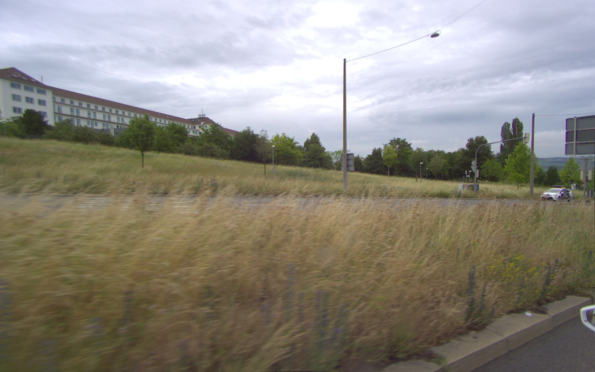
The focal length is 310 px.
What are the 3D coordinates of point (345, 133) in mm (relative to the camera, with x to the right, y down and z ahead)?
(4158, -4829, 28056)

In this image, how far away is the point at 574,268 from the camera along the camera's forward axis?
439cm

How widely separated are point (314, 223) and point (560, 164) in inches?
3005

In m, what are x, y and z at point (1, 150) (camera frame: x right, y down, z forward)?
(-27.46, -3.34, 28.11)

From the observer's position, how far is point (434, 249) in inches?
197

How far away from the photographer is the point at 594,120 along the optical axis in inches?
497

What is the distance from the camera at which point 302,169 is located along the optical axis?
4595 cm

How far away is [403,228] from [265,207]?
9.51ft

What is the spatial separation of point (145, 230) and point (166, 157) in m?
39.7

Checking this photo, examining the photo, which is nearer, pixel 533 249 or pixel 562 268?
pixel 562 268

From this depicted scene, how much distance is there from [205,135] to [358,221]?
242 ft

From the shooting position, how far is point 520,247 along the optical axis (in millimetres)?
5042

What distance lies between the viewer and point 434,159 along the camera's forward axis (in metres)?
68.8

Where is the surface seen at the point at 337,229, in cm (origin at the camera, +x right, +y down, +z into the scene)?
(56, 60, 458)

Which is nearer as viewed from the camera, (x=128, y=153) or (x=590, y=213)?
(x=590, y=213)

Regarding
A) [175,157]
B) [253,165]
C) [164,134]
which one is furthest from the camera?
[164,134]

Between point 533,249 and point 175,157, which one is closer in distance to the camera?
point 533,249

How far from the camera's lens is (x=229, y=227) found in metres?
3.98

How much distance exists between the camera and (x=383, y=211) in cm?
519

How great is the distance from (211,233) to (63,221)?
182 cm

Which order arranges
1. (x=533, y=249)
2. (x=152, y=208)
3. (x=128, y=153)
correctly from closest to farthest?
(x=152, y=208) < (x=533, y=249) < (x=128, y=153)

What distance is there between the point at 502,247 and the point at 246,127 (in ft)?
248

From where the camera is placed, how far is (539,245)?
18.2ft
